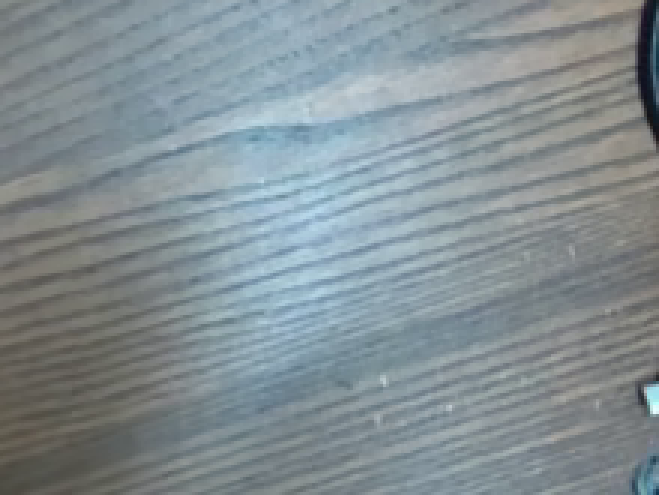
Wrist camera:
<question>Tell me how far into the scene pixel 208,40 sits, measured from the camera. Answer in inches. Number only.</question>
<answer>10.8</answer>
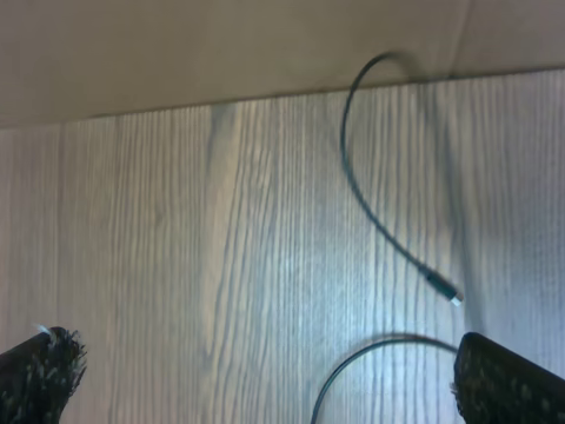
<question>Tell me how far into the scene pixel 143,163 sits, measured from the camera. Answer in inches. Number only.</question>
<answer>16.4</answer>
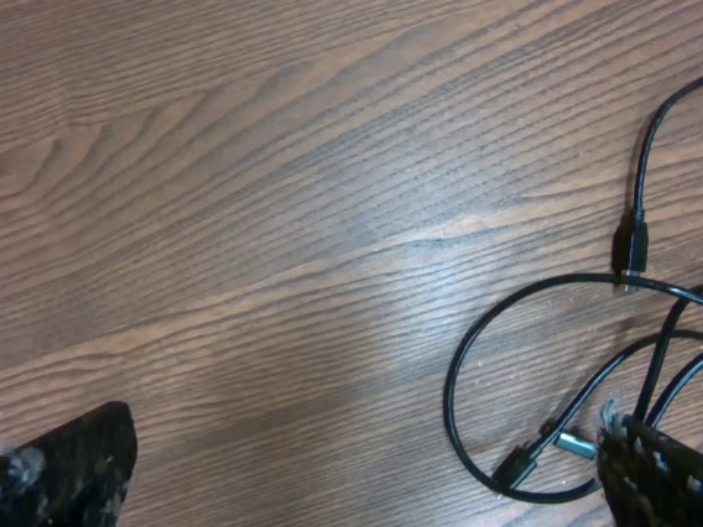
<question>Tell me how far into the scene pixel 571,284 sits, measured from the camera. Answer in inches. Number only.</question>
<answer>10.6</answer>
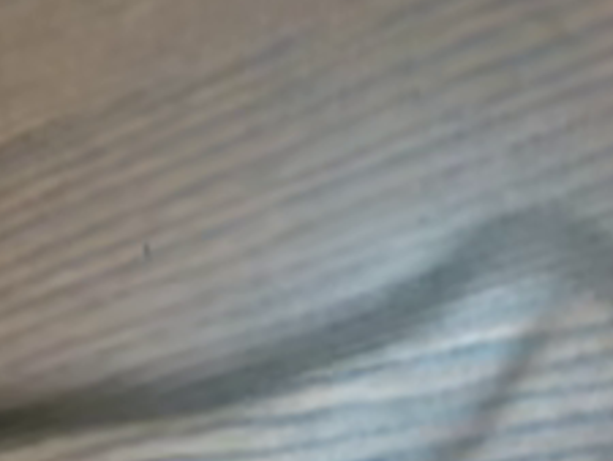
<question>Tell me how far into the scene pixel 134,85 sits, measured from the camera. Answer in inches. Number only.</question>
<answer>13.1</answer>
